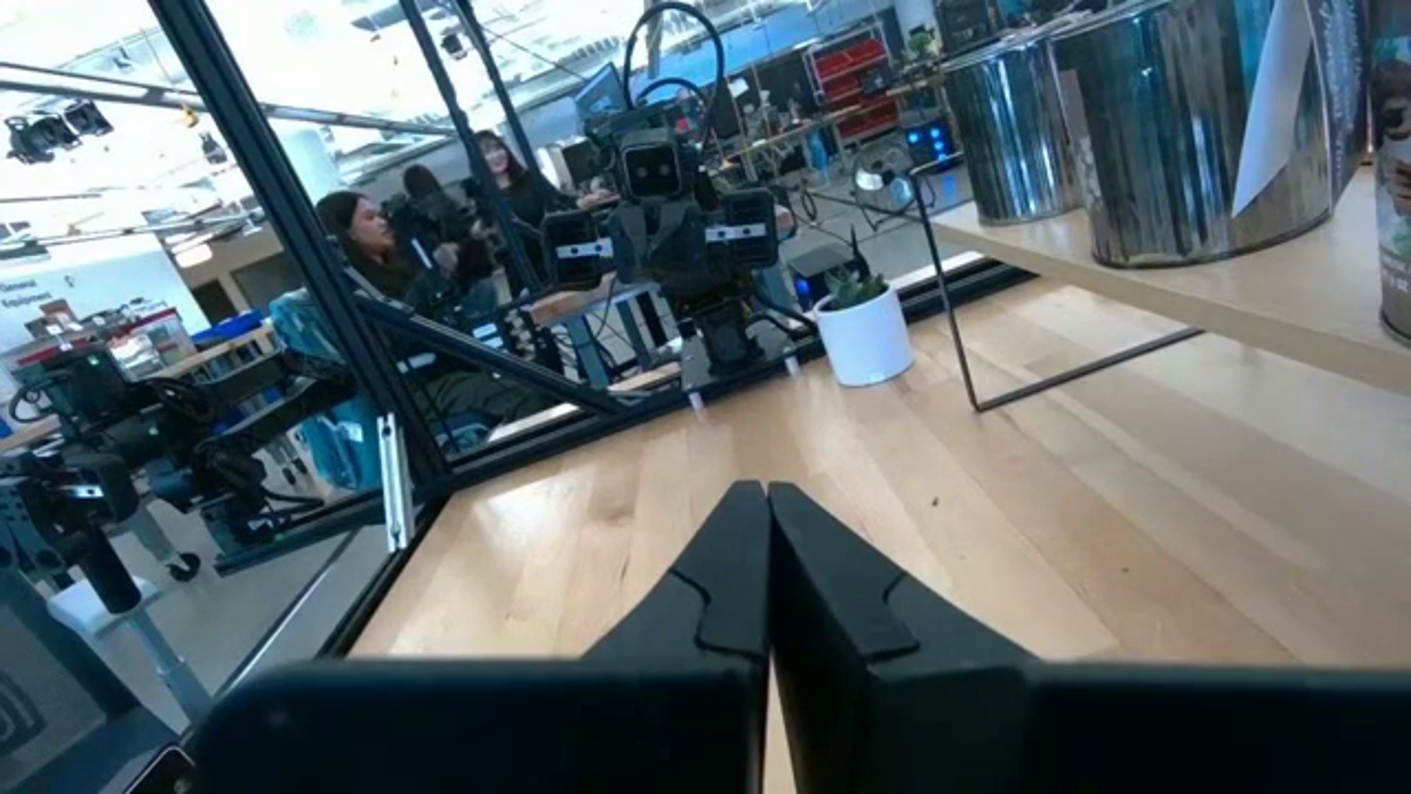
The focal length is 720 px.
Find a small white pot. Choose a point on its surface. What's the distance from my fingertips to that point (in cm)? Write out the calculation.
Where the fingertips would meet: at (772, 514), depth ≈ 10.9 cm
Small white pot: at (865, 329), depth ≈ 62.4 cm
Ahead = object depth - fingertip depth = 62.4 - 10.9 = 51.5 cm
Right of the fingertips ≈ 13.1 cm
Down from the fingertips ≈ -7.3 cm
Total distance = sqrt(ahead^2 + right^2 + down^2) = sqrt(51.5^2 + 13.1^2 + (-7.3)^2) = 53.6 cm
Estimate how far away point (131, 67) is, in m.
3.635
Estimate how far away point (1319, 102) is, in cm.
23.0
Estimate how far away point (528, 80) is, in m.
3.992
